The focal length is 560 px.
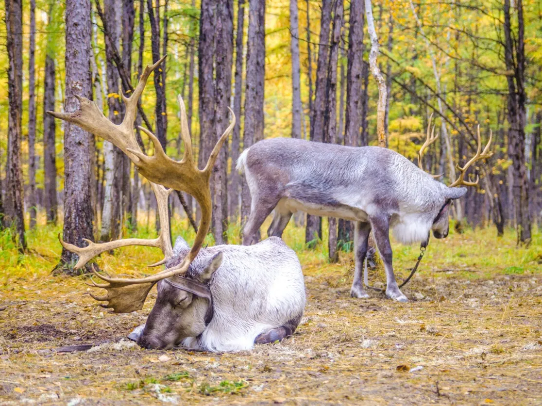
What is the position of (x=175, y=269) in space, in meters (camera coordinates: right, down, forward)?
(-0.73, 0.51, 4.31)

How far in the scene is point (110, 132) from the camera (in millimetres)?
4377

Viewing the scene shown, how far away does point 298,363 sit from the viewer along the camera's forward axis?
3.90 meters

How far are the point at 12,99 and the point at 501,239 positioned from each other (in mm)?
12315

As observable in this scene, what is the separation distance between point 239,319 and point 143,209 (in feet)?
99.2

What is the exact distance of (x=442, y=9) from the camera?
2170cm

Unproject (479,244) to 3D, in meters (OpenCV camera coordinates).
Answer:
(5.40, 1.07, 14.67)

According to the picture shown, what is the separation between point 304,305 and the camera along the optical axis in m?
5.11

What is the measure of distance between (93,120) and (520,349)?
372cm

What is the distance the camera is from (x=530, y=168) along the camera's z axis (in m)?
21.7

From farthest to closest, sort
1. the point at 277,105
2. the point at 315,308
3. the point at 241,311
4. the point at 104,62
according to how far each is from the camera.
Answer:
the point at 277,105, the point at 104,62, the point at 315,308, the point at 241,311

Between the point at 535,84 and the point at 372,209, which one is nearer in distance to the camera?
the point at 372,209

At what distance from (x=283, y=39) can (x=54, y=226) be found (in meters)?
10.5

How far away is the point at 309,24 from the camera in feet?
60.4

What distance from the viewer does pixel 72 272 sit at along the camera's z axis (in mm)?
7805

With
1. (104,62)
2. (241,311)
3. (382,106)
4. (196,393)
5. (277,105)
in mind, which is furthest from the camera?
(277,105)

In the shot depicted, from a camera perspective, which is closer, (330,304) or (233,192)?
(330,304)

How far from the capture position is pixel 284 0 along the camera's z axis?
22878 millimetres

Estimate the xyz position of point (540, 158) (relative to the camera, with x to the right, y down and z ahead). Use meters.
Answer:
(13.15, -2.18, 27.54)

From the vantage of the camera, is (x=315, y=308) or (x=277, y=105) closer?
(x=315, y=308)

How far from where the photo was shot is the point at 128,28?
428 inches

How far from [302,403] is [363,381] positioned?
1.97ft

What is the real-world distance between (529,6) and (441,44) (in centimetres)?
519
